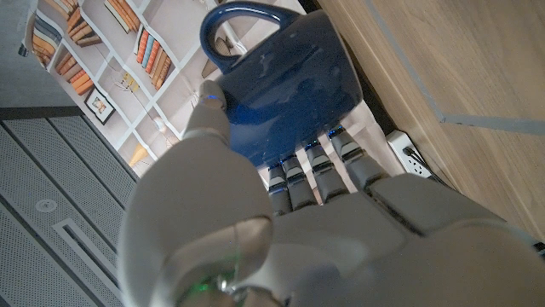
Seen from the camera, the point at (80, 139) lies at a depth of 144 cm.
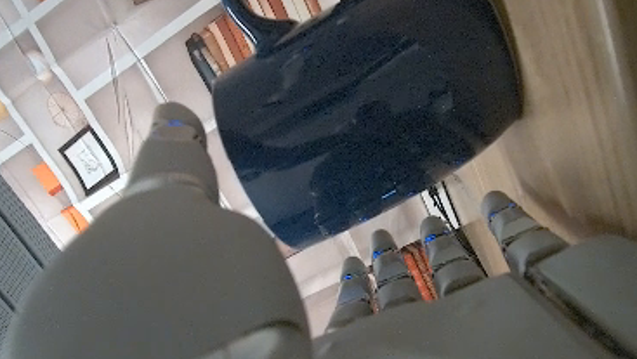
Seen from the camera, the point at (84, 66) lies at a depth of 79 cm.
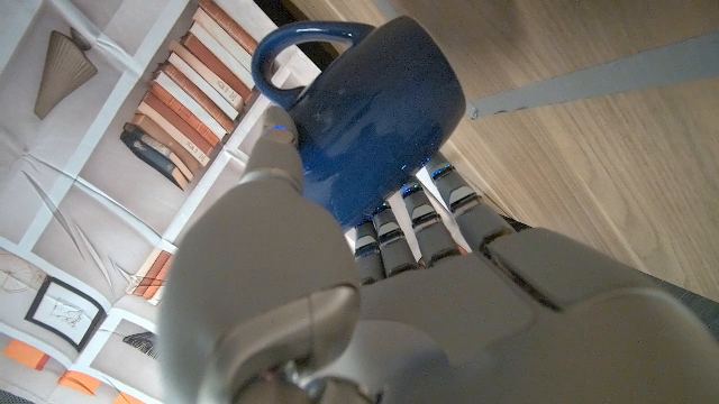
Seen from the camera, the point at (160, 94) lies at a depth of 40 cm.
